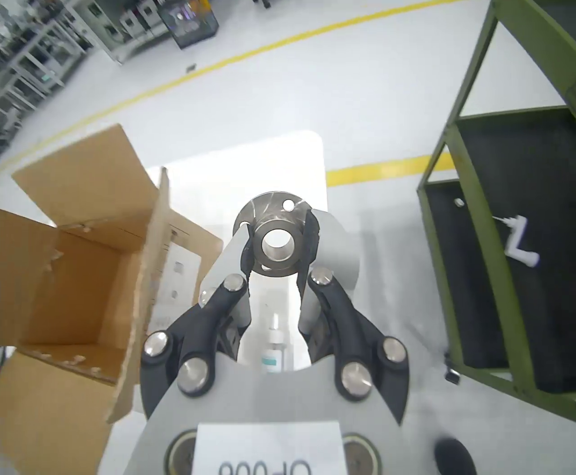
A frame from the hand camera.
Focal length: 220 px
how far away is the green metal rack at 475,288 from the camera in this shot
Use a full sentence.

In camera coordinates, the green metal rack at 475,288 has a depth of 67.2 cm.

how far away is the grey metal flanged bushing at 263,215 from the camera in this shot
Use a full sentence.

In camera coordinates, the grey metal flanged bushing at 263,215 has a depth of 13.1 cm.

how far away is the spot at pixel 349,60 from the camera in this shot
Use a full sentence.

In camera coordinates, the spot at pixel 349,60 has a depth of 146.7 cm.

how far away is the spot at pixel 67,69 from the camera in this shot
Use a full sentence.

In camera coordinates, the spot at pixel 67,69 has a depth of 331.3 cm.

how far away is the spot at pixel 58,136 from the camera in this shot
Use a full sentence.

In camera coordinates, the spot at pixel 58,136 has a depth of 248.8 cm.

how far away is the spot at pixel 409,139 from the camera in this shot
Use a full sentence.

In camera coordinates, the spot at pixel 409,139 has a depth of 109.9 cm.

